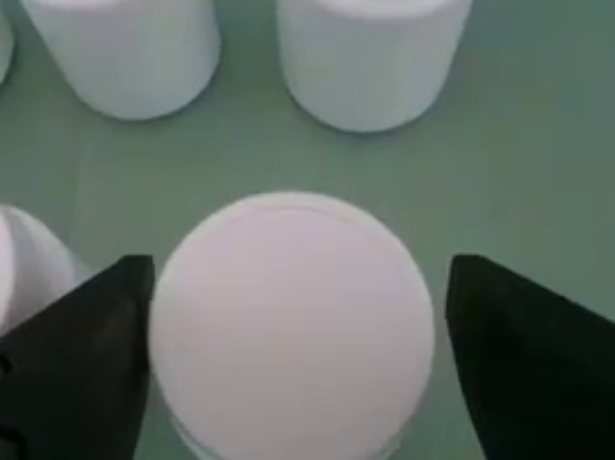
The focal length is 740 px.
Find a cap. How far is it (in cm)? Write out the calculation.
Position in the image: (290, 333)
Edges: (151, 345), (431, 345)
Size in the image = 431 - 151 = 280 px
Physical size: about 3.3 cm
Depth = focal length * physical size / size in the image = 740 * 3.3 / 280 = 8.7 cm
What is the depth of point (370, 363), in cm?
8.7
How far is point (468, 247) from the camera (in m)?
0.161
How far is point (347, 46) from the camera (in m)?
0.140
